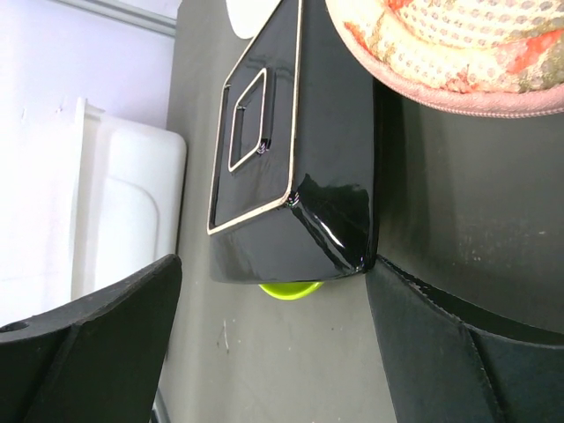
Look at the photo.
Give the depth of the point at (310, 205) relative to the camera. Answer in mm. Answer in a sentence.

The depth is 155 millimeters.

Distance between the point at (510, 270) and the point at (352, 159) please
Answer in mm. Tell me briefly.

Roughly 71 millimeters in a straight line.

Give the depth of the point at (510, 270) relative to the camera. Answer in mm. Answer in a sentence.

The depth is 114 millimeters.

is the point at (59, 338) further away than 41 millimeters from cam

yes

